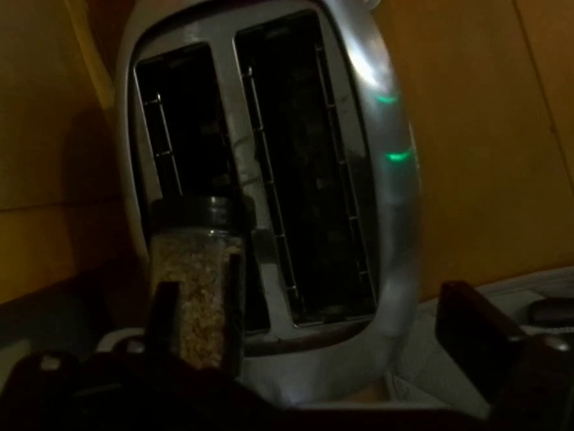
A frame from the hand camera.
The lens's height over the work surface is 399 mm.
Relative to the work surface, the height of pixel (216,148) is 161 mm.
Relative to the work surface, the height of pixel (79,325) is 21 mm.
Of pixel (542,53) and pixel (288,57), pixel (542,53) is lower.
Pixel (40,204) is 156 mm above the work surface.
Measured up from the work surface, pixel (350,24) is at 177 mm.
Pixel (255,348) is 175 mm above the work surface.
